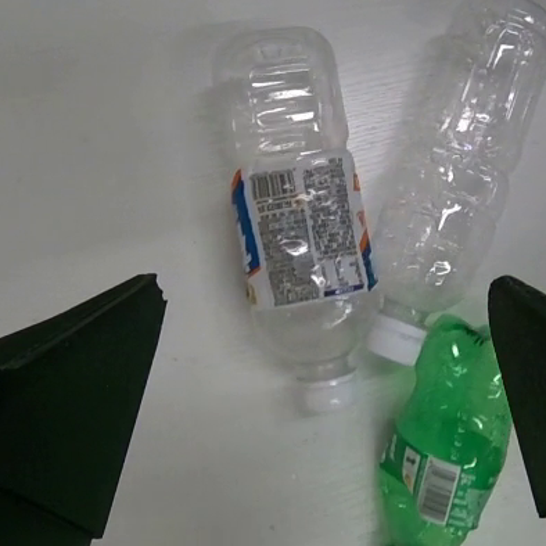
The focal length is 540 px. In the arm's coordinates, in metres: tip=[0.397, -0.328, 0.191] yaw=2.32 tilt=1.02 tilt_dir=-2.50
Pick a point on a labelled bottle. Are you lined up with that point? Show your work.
Labelled bottle: at (300, 233)
Going straight down, the gripper lands at: (296, 288)
Offset right in the image ≈ 0.002 m
Offset up in the image ≈ 0.027 m
Image right, in the arm's axes = (cos(yaw), sin(yaw)) = (cos(2.32), sin(2.32)) = (-0.681, 0.732)
Image up, in the arm's axes = (-sin(yaw), cos(yaw)) = (-0.732, -0.681)
Move = offset right × image right + offset up × image up = 0.002 × (-0.681, 0.732) + 0.027 × (-0.732, -0.681) = (-0.021, -0.017) m
New position = tip + move = (0.397, -0.328) + (-0.021, -0.017) = (0.376, -0.345) m
Length of the move = √((-0.021)² + (-0.017)²) = 0.027 m
Lined up (within 0.02 m)? 0.027 ≥ 0.02, so no
